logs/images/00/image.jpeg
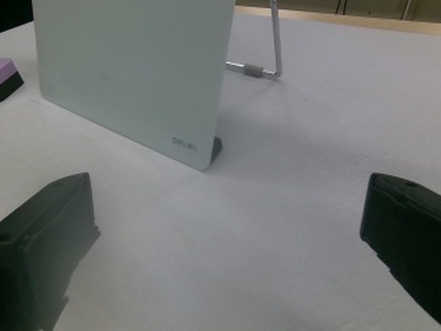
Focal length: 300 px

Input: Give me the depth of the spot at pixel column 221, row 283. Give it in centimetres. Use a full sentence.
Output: The camera sees the spot at pixel column 221, row 283 at a depth of 14.3cm.
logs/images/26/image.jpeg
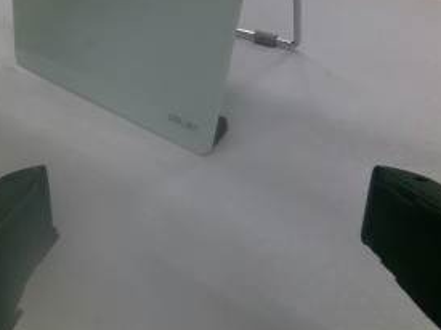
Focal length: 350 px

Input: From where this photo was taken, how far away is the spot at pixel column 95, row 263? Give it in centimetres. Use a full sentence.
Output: The camera is separated from the spot at pixel column 95, row 263 by 15.1cm.
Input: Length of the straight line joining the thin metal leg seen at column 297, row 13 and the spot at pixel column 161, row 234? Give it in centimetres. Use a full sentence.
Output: The distance of the thin metal leg seen at column 297, row 13 from the spot at pixel column 161, row 234 is about 18.6cm.
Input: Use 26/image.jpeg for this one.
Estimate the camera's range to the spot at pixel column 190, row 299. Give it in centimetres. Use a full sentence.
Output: From where the picture was taken, the spot at pixel column 190, row 299 is about 14.0cm away.
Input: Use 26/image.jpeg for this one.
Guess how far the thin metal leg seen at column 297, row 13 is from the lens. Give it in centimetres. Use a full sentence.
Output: From the lens, the thin metal leg seen at column 297, row 13 is about 25.2cm away.
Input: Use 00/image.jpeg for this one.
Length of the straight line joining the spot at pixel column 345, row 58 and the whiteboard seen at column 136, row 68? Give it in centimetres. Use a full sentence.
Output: Measured point to point, the spot at pixel column 345, row 58 and the whiteboard seen at column 136, row 68 are 21.7cm apart.
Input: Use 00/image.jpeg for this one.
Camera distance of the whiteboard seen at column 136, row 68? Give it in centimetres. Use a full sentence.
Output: Seen from the camera, the whiteboard seen at column 136, row 68 lies at a depth of 20.5cm.
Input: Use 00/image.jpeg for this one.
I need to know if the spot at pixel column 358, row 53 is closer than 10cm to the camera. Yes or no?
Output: No.
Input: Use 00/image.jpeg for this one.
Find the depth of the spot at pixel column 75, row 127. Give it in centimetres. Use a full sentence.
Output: The spot at pixel column 75, row 127 is at a depth of 24.7cm.
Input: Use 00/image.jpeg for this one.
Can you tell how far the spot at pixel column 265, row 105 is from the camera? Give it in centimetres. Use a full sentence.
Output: The depth at the spot at pixel column 265, row 105 is 25.4cm.
